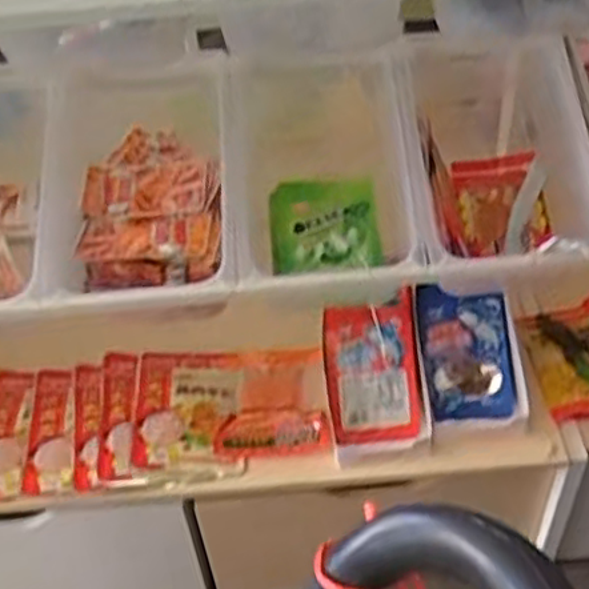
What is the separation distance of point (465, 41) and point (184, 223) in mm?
392

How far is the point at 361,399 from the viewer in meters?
1.02

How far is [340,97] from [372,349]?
0.38 metres

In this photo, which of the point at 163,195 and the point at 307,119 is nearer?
the point at 163,195

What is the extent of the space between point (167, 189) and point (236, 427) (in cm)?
31.2

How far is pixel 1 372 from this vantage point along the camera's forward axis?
3.767ft

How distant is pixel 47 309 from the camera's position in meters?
0.86

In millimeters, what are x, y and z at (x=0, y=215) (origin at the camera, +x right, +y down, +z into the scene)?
(-345, -94, 988)

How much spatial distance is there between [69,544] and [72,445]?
0.481 ft

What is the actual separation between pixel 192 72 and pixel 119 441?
0.46 meters

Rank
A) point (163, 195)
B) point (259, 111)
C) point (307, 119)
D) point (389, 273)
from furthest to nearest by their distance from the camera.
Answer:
point (307, 119) → point (259, 111) → point (163, 195) → point (389, 273)

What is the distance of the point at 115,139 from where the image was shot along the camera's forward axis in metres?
1.02

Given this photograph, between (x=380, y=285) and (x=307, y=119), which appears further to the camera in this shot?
(x=307, y=119)

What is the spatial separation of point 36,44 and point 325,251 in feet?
1.23

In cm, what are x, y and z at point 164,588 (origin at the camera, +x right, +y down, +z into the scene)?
(-18.7, 42.6, 120.3)

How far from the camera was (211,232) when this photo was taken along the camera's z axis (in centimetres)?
89.7

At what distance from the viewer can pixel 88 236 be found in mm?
917

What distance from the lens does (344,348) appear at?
1.05m

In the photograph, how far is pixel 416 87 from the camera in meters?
0.95

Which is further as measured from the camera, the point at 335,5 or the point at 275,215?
the point at 275,215

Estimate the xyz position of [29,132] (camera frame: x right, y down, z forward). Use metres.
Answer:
(-0.368, -0.227, 1.167)

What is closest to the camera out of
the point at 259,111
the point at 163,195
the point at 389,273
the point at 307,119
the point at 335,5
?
the point at 335,5

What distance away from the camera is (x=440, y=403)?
1.03 m
